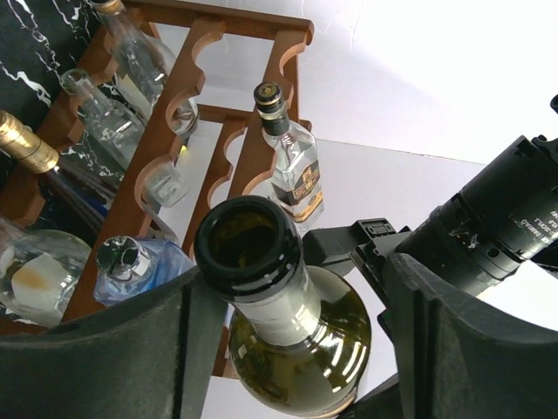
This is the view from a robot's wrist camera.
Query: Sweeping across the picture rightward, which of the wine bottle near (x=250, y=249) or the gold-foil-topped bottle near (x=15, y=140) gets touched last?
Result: The wine bottle
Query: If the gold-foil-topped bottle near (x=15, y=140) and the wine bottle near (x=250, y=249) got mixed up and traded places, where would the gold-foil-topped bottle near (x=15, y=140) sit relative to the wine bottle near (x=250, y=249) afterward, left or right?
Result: Right
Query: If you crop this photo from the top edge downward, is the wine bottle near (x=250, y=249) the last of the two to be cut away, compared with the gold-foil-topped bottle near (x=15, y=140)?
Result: Yes
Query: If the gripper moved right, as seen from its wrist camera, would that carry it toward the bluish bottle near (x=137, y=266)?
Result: No
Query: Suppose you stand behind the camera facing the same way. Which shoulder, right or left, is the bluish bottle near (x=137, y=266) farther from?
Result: Right
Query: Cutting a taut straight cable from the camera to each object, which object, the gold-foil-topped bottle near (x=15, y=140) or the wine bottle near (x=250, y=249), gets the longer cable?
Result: The gold-foil-topped bottle
